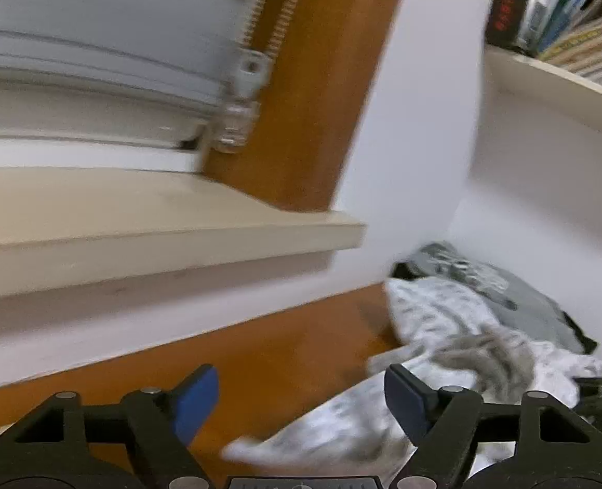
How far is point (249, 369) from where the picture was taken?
11.40 inches

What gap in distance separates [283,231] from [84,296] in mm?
149

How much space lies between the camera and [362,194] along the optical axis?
0.463 meters

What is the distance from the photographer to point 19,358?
182 millimetres

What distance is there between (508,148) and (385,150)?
1.667 feet

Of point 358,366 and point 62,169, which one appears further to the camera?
point 358,366

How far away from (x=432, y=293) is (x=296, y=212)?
8.23 inches

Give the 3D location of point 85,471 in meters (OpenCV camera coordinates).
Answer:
(-0.040, 0.040, 0.053)

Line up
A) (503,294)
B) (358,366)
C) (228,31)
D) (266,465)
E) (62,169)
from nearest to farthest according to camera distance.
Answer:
1. (266,465)
2. (62,169)
3. (228,31)
4. (358,366)
5. (503,294)

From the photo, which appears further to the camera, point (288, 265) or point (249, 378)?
point (288, 265)

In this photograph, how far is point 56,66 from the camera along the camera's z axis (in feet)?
0.645

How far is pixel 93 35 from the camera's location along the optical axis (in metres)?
0.208

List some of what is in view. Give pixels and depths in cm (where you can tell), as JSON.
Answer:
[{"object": "cream window sill", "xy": [112, 240]}, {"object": "wooden table", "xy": [268, 369], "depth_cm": 29.6}]

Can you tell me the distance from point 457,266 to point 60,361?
0.649 m

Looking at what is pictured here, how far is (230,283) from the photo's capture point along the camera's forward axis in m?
0.323

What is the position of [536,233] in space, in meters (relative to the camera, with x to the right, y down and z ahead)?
(0.542, -0.036, 0.777)

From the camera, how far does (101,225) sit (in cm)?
17.8

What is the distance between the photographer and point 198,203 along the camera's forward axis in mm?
268
